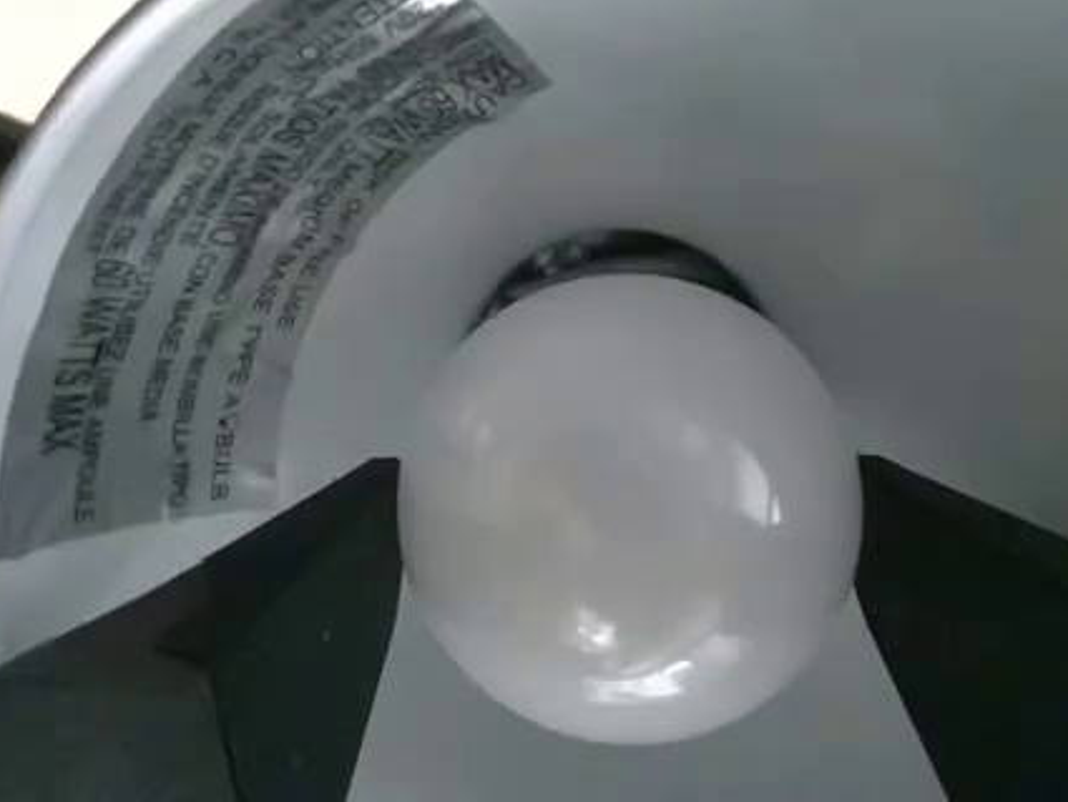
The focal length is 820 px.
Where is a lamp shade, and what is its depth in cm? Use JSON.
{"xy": [162, 302], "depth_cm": 8.8}
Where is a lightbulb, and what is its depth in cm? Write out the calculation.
Location: (626, 514)
Edges: (630, 272), (630, 742)
Span in pixels = 742 - 272 = 470 px
True span ~ 5.4 cm
Depth = focal length * true span / span in pixels = 820 * 5.4 / 470 = 9.4 cm
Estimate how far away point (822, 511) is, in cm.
8.9
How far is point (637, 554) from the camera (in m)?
0.089
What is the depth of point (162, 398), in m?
0.095
